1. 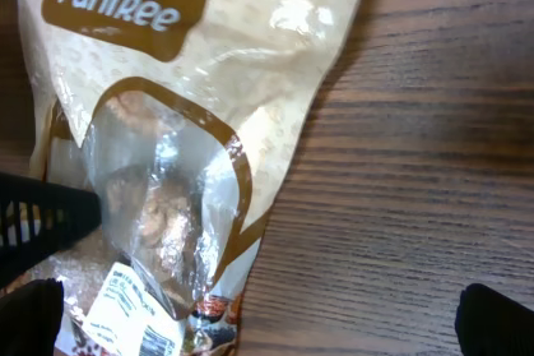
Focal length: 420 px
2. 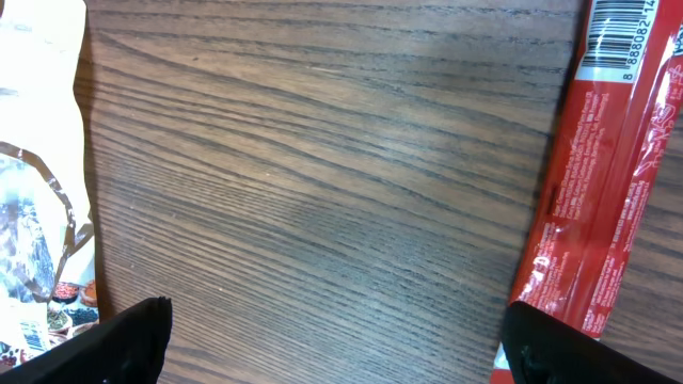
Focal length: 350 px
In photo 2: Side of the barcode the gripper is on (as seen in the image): left
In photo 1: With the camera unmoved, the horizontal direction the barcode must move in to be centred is right.
